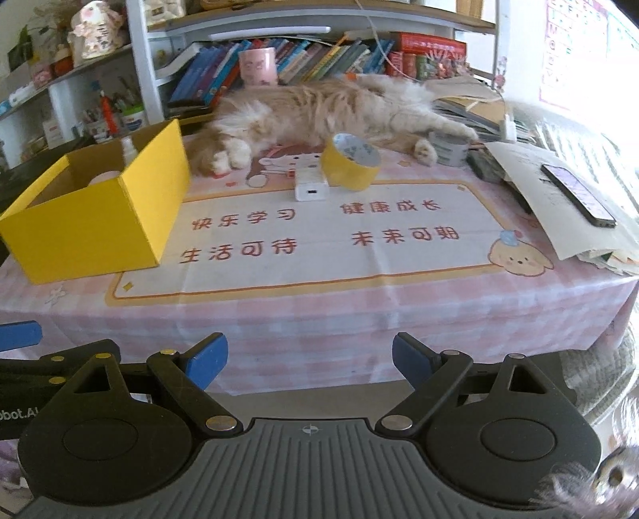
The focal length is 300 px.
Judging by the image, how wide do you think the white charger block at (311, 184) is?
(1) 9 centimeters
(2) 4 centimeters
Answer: (2) 4 centimeters
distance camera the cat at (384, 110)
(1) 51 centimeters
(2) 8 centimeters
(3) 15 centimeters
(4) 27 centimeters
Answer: (1) 51 centimeters
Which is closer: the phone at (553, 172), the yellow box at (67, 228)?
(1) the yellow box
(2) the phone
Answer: (1) the yellow box
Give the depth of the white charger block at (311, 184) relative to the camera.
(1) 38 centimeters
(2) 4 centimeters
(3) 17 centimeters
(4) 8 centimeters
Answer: (1) 38 centimeters
